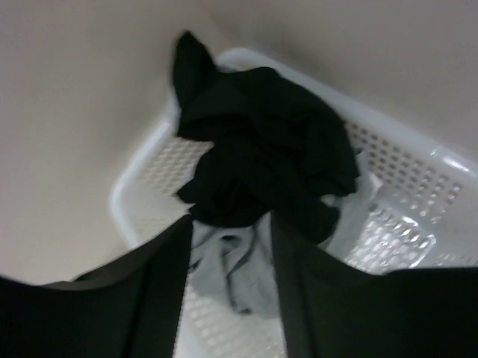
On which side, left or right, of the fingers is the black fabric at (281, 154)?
right

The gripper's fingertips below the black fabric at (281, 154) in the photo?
yes

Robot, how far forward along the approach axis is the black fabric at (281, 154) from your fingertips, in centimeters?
12.3

